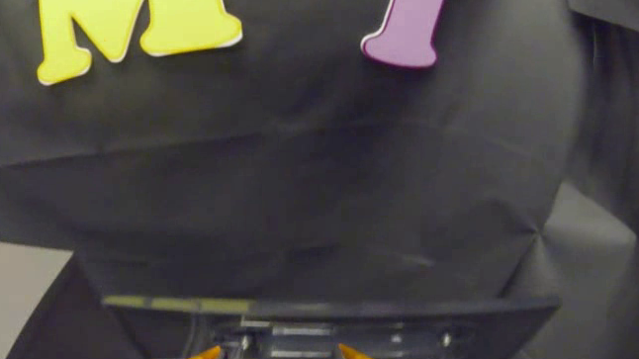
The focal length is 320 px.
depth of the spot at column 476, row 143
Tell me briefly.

I'd say 542 millimeters.

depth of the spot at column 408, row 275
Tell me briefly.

I'd say 732 millimeters.

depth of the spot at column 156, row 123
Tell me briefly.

I'd say 494 millimeters.

